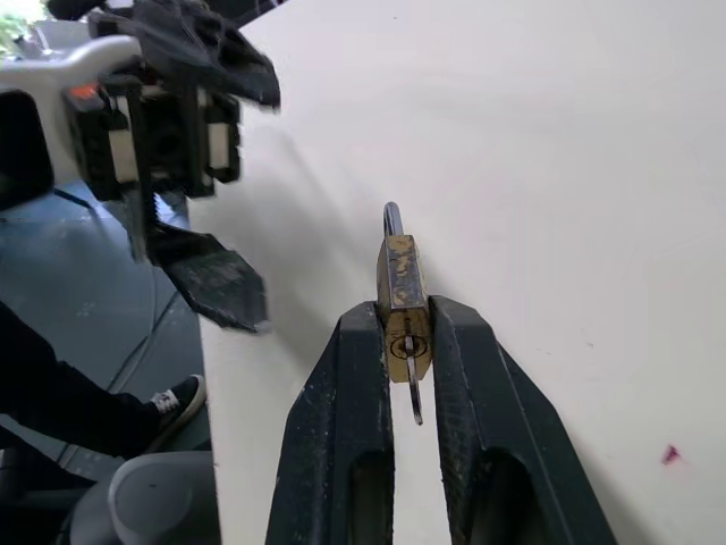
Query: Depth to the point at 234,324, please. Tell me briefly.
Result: 0.142 meters.
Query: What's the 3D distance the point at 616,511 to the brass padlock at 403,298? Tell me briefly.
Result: Just about 0.102 meters.
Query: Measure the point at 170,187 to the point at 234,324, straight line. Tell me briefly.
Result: About 0.070 meters, straight-line.
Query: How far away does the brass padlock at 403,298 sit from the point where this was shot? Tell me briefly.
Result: Somewhere near 0.095 meters.
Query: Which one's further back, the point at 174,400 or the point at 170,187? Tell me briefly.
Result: The point at 174,400, it's more distant.
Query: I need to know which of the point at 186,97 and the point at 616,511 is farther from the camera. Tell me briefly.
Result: The point at 186,97 lies farther out.
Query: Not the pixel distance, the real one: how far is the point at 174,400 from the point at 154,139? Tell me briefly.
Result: roughly 1.007 meters
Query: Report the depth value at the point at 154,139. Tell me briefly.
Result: I'd estimate 0.161 meters.
